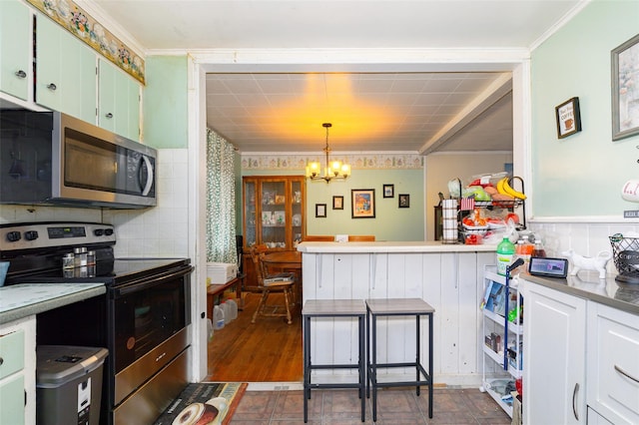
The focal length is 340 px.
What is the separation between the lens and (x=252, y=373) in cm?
263

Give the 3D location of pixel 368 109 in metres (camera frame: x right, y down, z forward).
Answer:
(0.54, -1.13, 3.72)

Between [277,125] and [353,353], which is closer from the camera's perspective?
[353,353]

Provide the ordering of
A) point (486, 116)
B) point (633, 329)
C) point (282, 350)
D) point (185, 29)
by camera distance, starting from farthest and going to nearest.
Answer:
point (486, 116)
point (282, 350)
point (185, 29)
point (633, 329)

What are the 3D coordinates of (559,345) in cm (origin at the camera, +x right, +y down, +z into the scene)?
(93, 52, 132)

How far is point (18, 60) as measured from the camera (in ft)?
4.72

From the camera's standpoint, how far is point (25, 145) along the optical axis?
1.50 metres

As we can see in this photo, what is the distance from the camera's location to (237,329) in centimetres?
370

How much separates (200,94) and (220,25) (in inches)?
20.7

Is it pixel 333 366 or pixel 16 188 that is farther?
pixel 333 366

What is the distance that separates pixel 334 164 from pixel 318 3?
266 centimetres

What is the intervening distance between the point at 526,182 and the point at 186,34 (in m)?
2.50

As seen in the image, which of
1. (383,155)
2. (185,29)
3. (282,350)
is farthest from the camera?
(383,155)

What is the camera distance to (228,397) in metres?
2.21

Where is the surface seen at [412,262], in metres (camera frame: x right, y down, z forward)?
(0.67, 0.36, 2.43)

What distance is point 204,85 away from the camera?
2.51 meters

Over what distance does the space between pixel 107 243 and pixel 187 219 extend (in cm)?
54

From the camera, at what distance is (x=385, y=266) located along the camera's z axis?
243cm

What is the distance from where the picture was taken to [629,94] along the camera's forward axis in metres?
1.57

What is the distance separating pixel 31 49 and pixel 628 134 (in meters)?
2.72

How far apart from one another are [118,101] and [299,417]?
2.24m

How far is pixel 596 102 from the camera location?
5.84 feet

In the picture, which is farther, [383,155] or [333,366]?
[383,155]
